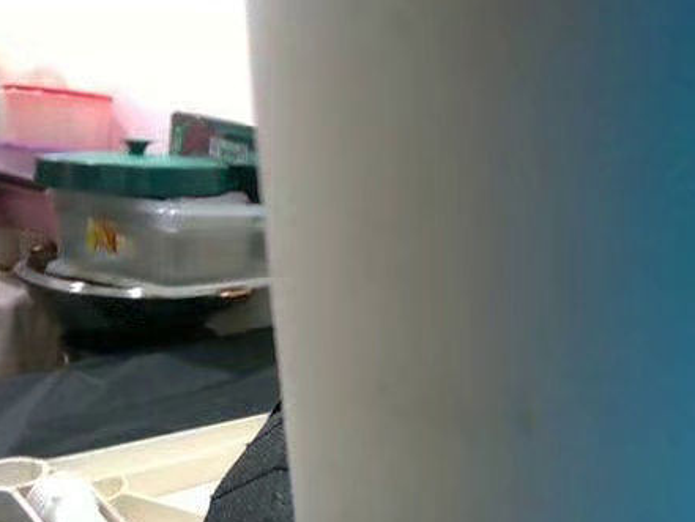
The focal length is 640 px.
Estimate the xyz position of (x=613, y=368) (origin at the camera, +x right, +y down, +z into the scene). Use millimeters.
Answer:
(19, 8, 43)

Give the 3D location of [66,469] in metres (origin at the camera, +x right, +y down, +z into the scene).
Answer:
(-0.245, 0.183, 0.566)

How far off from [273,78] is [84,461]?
60.3 cm

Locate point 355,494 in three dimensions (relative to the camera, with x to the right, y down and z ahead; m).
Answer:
(0.001, 0.020, 0.052)

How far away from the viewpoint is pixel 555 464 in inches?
1.78

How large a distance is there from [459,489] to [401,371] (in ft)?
0.03

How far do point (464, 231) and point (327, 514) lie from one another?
3.0cm

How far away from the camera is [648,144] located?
38mm

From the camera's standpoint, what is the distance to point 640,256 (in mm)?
41

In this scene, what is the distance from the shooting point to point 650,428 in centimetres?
4.4

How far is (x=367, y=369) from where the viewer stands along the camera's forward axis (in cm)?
4.8

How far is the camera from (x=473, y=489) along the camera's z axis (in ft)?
0.15

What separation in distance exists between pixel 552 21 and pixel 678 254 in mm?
17

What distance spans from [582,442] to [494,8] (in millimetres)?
30

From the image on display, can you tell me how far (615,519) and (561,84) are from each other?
33mm

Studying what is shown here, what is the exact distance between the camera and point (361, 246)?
4.6cm

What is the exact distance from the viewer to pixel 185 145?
124.1cm

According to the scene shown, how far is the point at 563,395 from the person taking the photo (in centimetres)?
4.4
